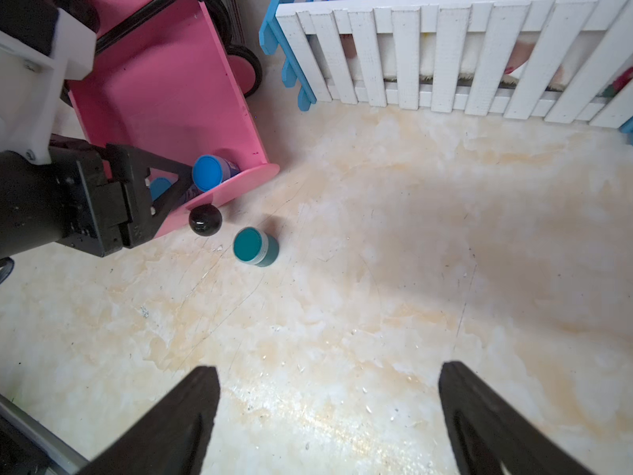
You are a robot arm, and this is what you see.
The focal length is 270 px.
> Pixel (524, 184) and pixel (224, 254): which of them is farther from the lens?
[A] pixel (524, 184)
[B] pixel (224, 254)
B
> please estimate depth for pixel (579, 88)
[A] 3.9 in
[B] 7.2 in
B
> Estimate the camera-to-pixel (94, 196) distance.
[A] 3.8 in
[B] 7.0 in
B
